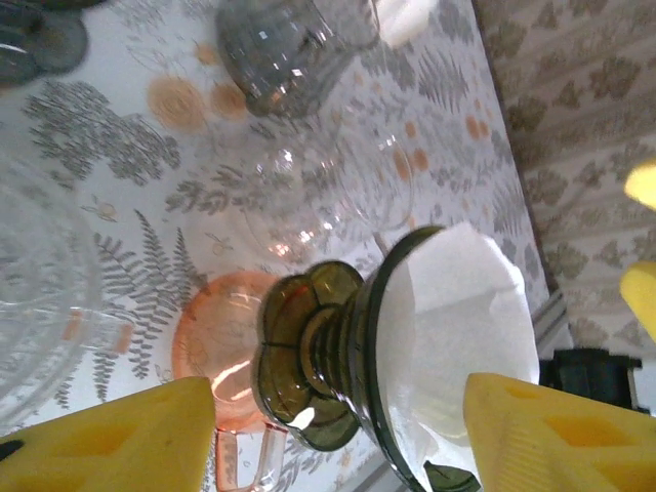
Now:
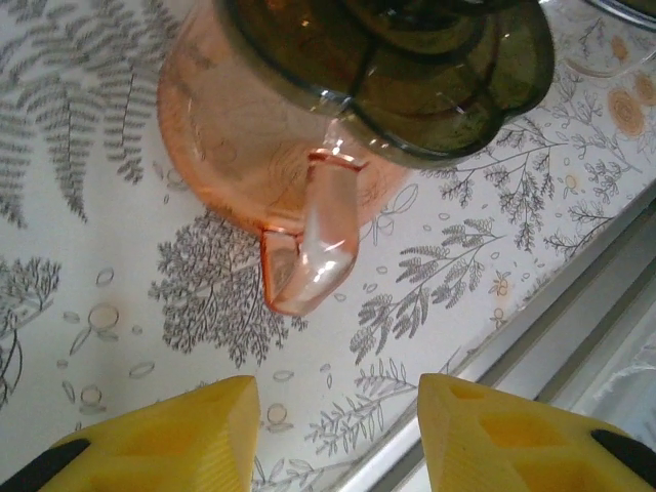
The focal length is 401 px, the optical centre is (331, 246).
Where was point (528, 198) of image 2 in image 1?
hidden
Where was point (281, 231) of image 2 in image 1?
[232, 432]
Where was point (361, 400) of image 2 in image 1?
out of view
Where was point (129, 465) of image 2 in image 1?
on the gripper
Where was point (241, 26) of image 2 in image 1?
[262, 394]
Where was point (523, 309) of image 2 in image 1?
[355, 475]
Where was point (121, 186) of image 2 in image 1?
[132, 380]
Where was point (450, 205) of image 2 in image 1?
hidden
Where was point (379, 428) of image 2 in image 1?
out of view
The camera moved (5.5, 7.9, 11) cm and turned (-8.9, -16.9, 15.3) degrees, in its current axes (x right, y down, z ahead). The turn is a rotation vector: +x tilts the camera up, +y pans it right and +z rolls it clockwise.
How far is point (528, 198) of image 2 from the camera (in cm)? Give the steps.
In image 1: hidden, so can't triangulate
Estimated depth ≈ 23.2 cm
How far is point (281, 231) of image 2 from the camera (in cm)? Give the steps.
In image 1: (232, 432)
Lens distortion: small
Without the rotation = (232, 432) rotated by (8.9, 16.9, -15.3) degrees = (394, 362)
Parallax in y = 362 − 231 = 131 px
Pixels from centre = 362 − 246 = 116 px
Depth = (focal length × move down − pixels from centre × move ahead) / parallax = (401 × 7.9 − 116 × 11) / 131 = (3167.9 − 1276) / 131 = 1891.9 / 131 = 14.4 cm
